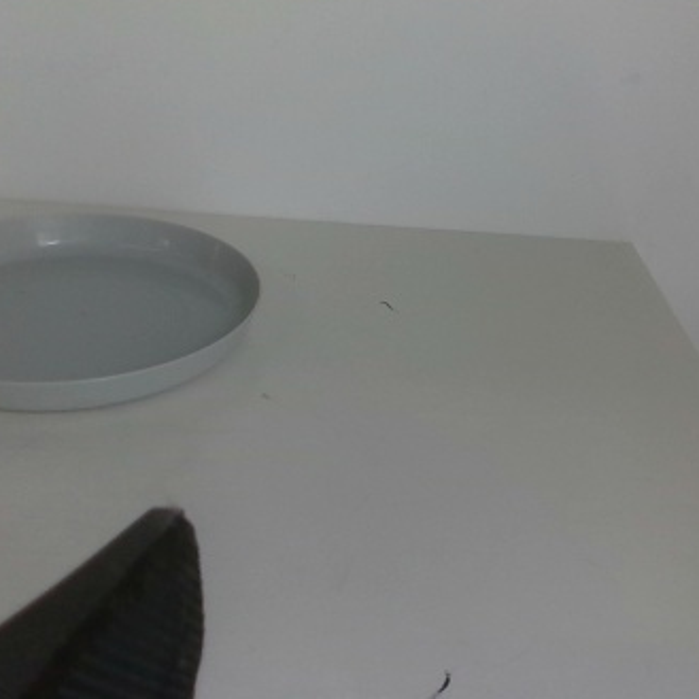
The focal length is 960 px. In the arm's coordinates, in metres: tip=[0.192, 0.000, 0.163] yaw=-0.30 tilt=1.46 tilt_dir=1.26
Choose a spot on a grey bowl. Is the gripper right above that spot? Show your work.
Grey bowl: at (58, 315)
Going straight down, the gripper lands: below the image
Error right in the image ≈ -0.180 m
Error up in the image ≈ 0.351 m
Image right, in the arm's axes = (cos(yaw), sin(yaw)) = (cos(-0.30), sin(-0.30)) = (0.955, -0.296)
Image up, in the arm's axes = (-sin(yaw), cos(yaw)) = (0.296, 0.955)
Move = error right × image right + error up × image up = -0.180 × (0.955, -0.296) + 0.351 × (0.296, 0.955) = (-0.068, 0.388) m
New position = tip + move = (0.192, 0.000) + (-0.068, 0.388) = (0.124, 0.388) m
Distance to move = √((-0.068)² + 0.388²) = 0.394 m
Lined up (within 0.02 m)? 0.394 ≥ 0.02, so no
